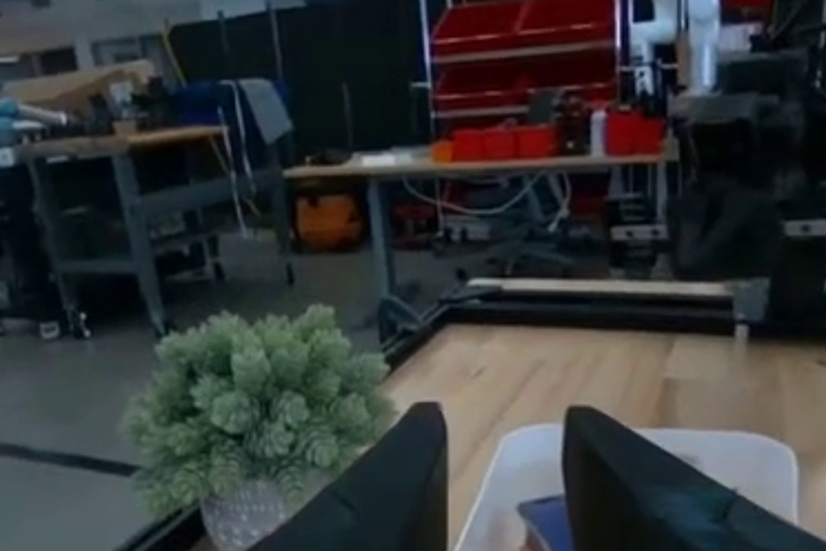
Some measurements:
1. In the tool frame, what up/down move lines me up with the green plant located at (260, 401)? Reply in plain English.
The up/down offset of the green plant located at (260, 401) from the tool axis, in the tool frame, is 4 in down.
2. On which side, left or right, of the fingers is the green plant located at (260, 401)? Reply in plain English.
For alignment with the green plant located at (260, 401), the direction of travel is left.
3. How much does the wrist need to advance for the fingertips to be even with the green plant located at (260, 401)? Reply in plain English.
Projected onto the approach axis, the distance from the fingertips to the green plant located at (260, 401) comes to 9 in.
